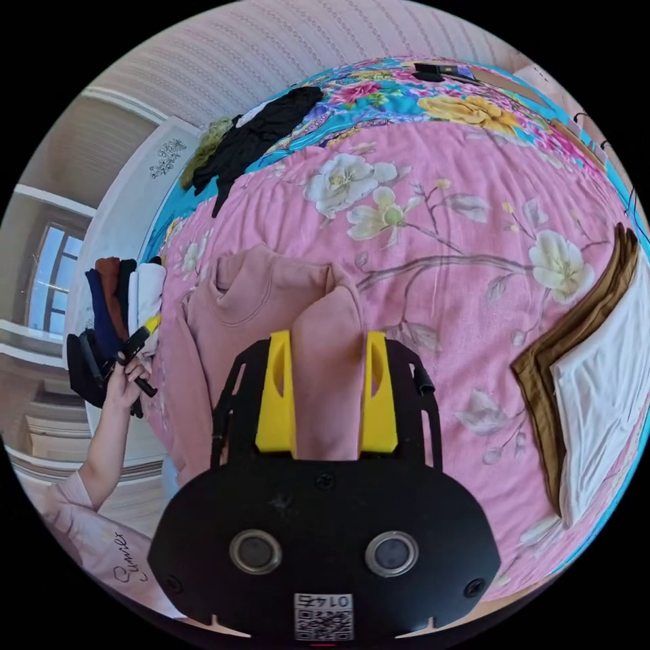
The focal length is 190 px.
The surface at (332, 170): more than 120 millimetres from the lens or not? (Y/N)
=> Y
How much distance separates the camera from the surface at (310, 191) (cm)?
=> around 23.1 centimetres
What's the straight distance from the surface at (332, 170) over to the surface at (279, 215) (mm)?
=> around 104 millimetres
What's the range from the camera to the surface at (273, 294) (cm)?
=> around 22.6 centimetres
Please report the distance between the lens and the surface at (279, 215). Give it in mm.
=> around 253 millimetres
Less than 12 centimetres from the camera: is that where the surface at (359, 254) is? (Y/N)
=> N
